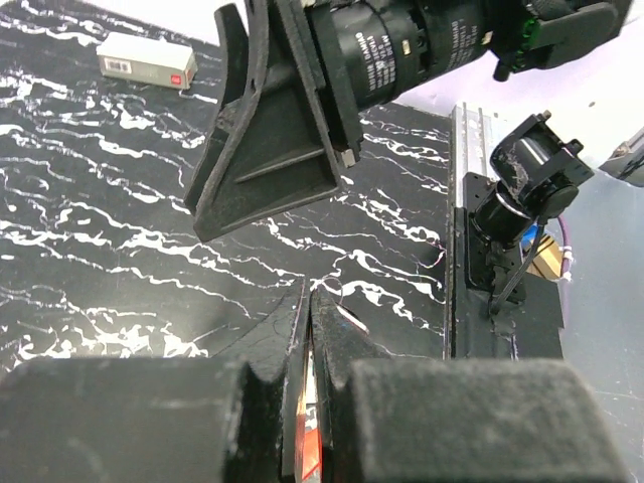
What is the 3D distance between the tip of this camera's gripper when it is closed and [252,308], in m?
0.23

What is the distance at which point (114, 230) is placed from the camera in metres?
0.39

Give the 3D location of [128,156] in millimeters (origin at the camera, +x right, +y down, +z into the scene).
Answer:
(-214, -100, 450)

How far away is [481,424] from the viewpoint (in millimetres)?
30

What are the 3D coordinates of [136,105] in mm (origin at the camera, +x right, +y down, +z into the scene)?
(-231, -180, 508)

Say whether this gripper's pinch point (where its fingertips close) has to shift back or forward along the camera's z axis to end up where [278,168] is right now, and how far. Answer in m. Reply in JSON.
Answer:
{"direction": "forward", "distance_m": 0.049}

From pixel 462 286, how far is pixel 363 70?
0.988 feet

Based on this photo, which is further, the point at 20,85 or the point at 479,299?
the point at 20,85

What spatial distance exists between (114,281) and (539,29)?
36.8 cm

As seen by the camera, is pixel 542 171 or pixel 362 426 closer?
pixel 362 426

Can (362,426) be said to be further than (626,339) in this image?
No

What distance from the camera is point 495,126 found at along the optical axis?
0.66m

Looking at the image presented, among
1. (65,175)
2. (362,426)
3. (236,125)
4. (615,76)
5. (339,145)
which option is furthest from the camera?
(65,175)

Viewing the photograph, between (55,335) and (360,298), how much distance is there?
270mm

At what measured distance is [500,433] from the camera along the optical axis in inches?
1.18

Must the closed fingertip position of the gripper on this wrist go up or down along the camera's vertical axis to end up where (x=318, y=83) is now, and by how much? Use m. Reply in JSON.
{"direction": "up", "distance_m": 0.093}

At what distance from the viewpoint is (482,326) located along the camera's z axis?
411 mm

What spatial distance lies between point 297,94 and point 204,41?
21.49 inches

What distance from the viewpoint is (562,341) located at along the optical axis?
419 millimetres

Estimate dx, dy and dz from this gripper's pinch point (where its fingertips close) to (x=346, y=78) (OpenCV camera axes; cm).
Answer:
(1.7, -10.0, 4.4)

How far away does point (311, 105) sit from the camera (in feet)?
0.60

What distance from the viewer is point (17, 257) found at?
0.35 meters

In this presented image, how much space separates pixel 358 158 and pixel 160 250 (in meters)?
0.25

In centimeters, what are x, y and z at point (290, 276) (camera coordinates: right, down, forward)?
(-2.5, 3.2, 39.8)

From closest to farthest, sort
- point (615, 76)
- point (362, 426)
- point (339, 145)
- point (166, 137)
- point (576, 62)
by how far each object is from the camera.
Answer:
point (362, 426)
point (339, 145)
point (615, 76)
point (166, 137)
point (576, 62)

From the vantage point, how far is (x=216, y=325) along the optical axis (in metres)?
0.35

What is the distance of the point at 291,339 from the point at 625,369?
0.48 m
